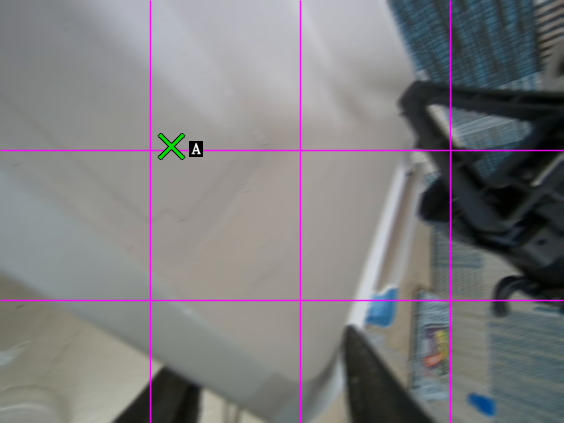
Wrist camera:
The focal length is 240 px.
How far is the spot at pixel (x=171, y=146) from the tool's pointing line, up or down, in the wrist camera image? 1.2 inches up
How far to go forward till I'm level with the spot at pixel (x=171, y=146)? Around 6.6 inches
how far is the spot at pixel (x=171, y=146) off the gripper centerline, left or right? 3.8 inches to the left
